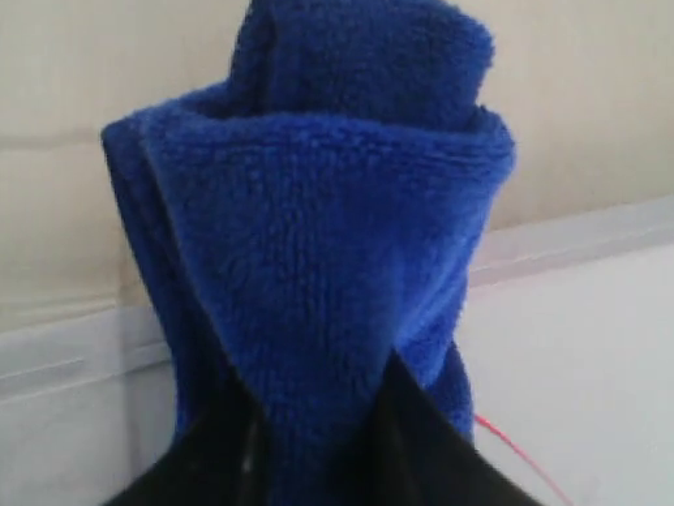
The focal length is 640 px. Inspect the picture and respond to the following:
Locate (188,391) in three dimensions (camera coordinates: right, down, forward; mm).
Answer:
(-24, 22, 105)

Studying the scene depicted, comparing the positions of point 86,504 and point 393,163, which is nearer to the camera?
point 393,163

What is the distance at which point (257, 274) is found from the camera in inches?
3.36

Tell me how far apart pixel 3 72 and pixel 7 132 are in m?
0.017

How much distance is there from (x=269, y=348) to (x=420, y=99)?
0.043 metres

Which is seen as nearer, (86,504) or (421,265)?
(421,265)

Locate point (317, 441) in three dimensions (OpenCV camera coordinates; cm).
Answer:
(-0.3, 2.5, 8.9)

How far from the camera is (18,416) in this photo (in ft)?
0.490

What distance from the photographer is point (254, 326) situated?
87 mm

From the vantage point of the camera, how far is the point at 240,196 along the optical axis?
8.3 centimetres

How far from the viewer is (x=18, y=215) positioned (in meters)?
0.159

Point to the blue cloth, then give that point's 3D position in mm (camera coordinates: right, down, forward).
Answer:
[323, 219], at (-2, -4, 85)

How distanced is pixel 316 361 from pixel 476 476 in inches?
0.96

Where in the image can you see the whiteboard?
(617,376)

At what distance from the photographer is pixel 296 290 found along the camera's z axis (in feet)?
0.280

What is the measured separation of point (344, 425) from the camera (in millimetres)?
89

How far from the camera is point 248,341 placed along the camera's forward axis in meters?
0.088
